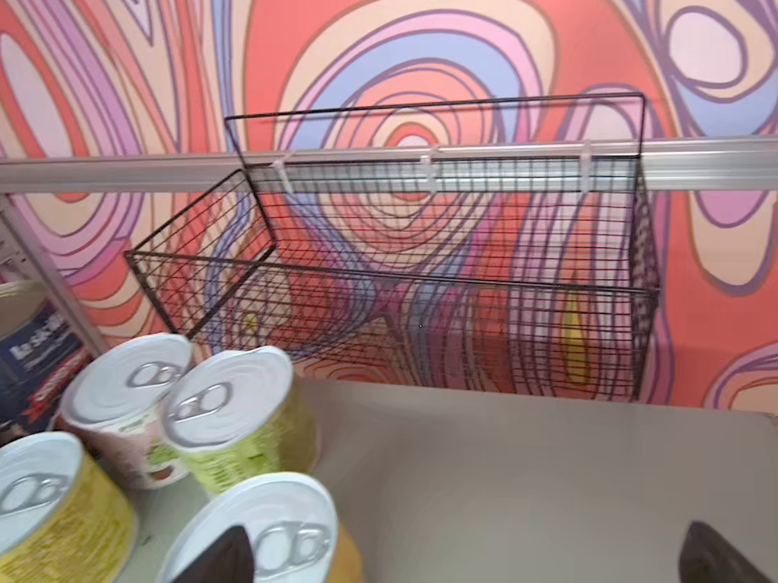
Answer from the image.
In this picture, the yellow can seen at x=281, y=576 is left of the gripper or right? left
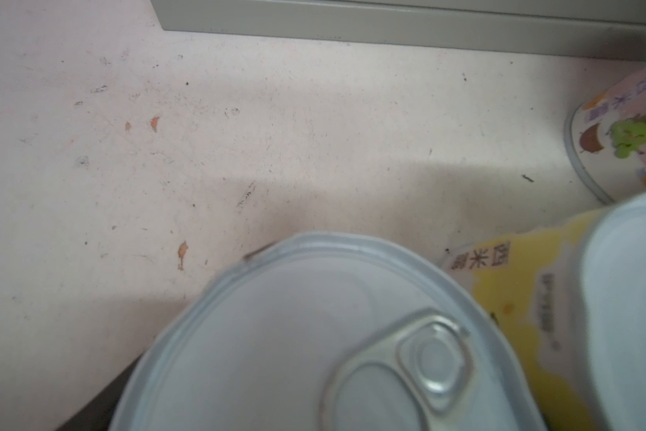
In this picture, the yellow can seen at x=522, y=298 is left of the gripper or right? right
